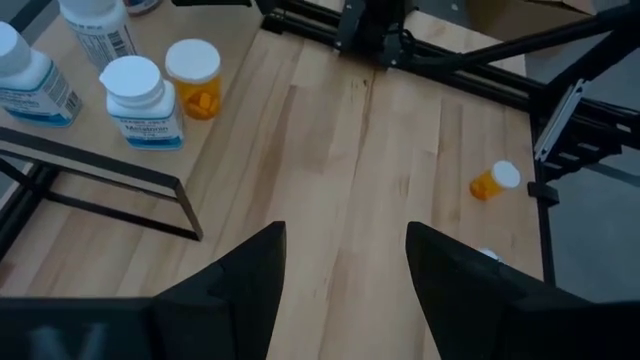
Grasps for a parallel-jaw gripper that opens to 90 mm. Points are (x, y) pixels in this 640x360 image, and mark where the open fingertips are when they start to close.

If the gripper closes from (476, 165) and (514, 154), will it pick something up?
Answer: No

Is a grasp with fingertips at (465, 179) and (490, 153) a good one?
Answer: No

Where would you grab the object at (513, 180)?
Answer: [[481, 165], [506, 198]]

